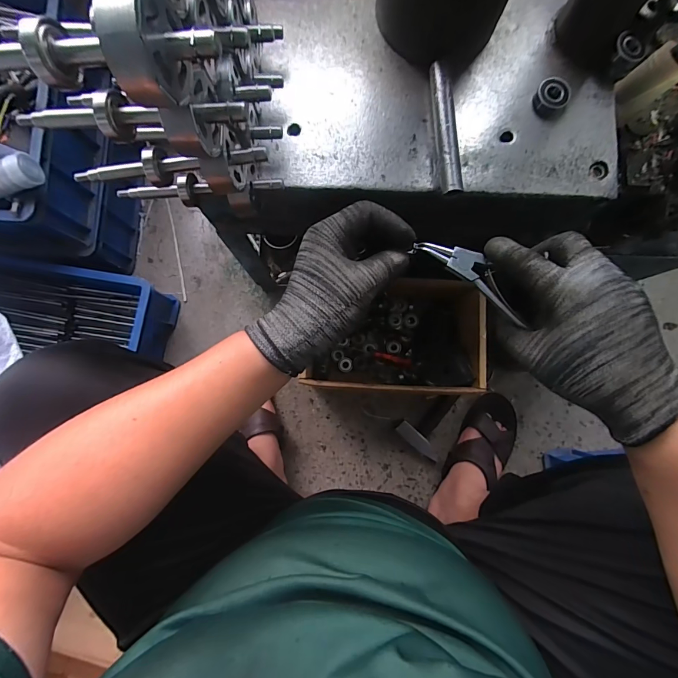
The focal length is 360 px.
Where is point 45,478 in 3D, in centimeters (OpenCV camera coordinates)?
(-19.7, 9.4, 24.3)

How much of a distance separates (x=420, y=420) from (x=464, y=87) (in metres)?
0.602

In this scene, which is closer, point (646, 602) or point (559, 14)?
point (646, 602)

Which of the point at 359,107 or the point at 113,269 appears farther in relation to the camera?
the point at 113,269

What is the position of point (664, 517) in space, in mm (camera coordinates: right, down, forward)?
(238, 130, 266)

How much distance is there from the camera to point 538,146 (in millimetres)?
386

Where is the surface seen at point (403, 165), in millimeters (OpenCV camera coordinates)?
(67, -182, 380)

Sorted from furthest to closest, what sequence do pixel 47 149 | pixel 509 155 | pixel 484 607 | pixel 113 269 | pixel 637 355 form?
pixel 113 269, pixel 47 149, pixel 509 155, pixel 484 607, pixel 637 355

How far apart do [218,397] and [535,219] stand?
1.259 feet

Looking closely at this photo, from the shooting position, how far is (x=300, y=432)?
0.791 m

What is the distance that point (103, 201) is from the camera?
2.286ft

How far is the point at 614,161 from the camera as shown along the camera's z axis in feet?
1.260

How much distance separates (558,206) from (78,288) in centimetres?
83.6

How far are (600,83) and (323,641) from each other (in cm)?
57.5

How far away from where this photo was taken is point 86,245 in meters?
0.663

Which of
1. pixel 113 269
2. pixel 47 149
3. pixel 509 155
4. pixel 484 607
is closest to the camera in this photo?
pixel 484 607

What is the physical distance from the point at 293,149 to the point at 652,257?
23.14 inches

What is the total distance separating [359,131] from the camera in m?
0.384

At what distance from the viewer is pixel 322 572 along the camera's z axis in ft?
0.955

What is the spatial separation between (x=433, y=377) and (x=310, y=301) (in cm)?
51.4

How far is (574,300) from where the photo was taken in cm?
25.2

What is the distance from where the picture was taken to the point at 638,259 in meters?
0.588

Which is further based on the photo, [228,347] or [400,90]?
[400,90]
